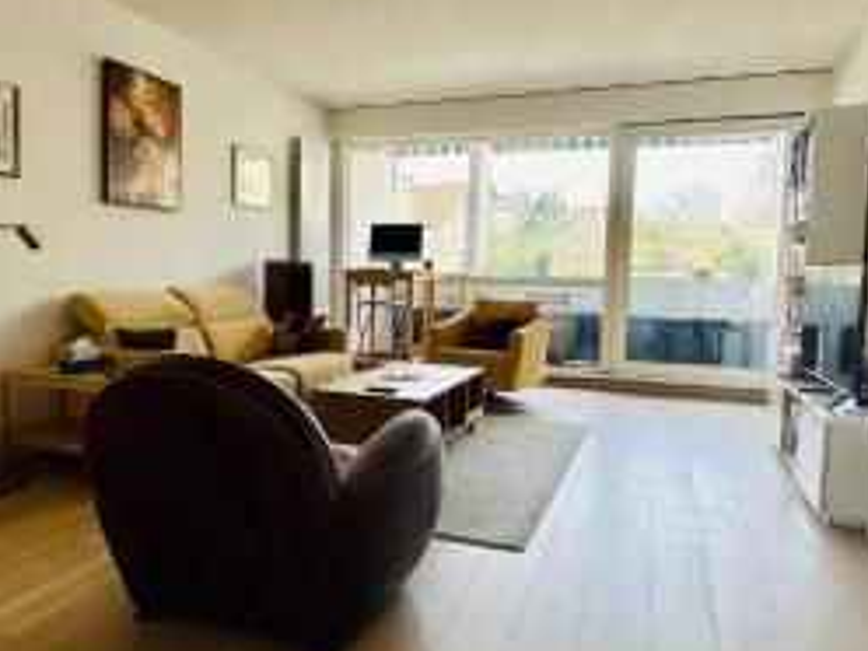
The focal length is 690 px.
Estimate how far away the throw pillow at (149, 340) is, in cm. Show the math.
Edge pixels: (116, 340), (176, 339)
Actual size ≈ 33.7 cm
Size in pixels = √((176 − 116)² + (340 − 339)²) = 60 px
Distance = focal length × actual size / size in pixels = 690 × 33.7 / 60 = 387.6 cm
